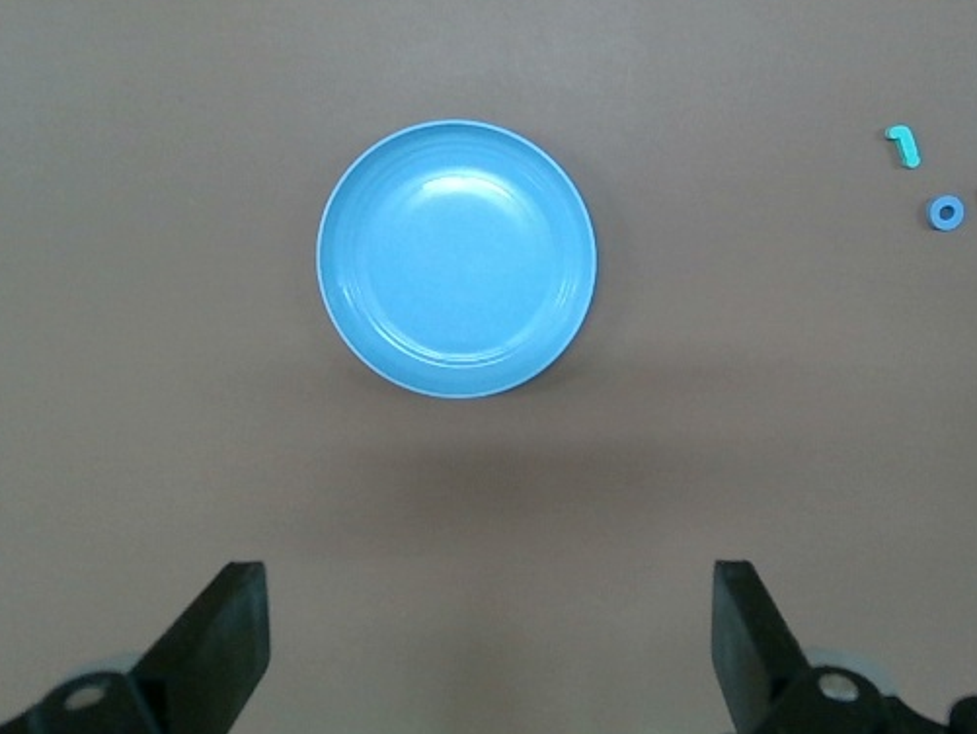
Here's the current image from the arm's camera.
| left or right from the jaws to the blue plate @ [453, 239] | left |
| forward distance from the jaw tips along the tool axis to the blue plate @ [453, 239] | 39.3 centimetres |
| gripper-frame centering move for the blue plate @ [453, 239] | left 5.4 centimetres and up 6.6 centimetres |
